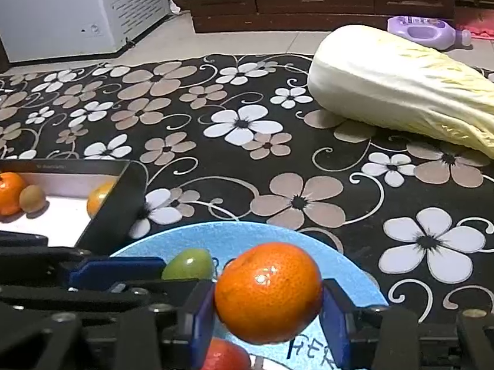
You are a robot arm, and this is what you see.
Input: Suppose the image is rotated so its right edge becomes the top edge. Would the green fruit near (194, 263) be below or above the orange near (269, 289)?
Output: below
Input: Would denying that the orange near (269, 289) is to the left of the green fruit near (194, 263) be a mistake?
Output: no
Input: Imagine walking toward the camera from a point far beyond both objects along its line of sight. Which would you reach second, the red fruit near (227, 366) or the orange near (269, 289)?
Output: the orange
